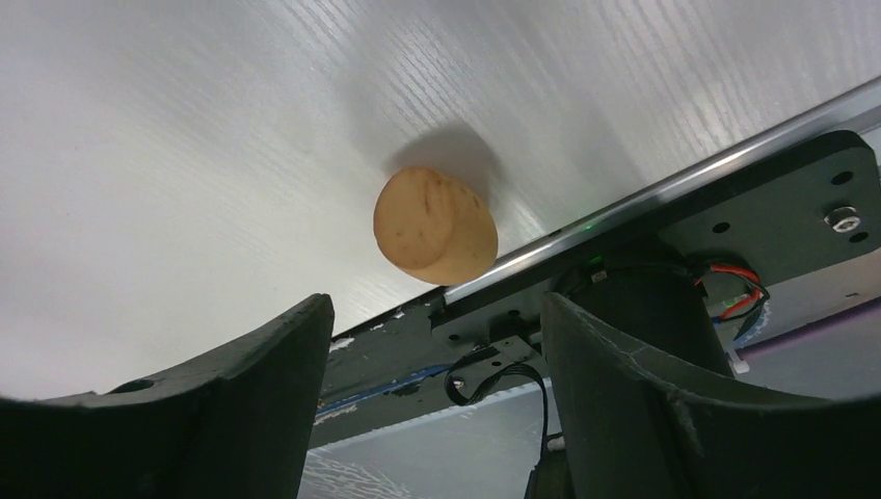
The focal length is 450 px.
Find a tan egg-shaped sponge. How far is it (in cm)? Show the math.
Position in the image: (435, 234)
Edges: (378, 199), (495, 257)
Size in pixels = √((495 - 378)² + (257 - 199)²) = 131 px
Actual size ≈ 4.9 cm
Depth = focal length · actual size / size in pixels = 450 · 4.9 / 131 = 16.8 cm
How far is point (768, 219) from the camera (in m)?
0.180
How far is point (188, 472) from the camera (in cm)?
6.6
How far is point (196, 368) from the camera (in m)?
0.085
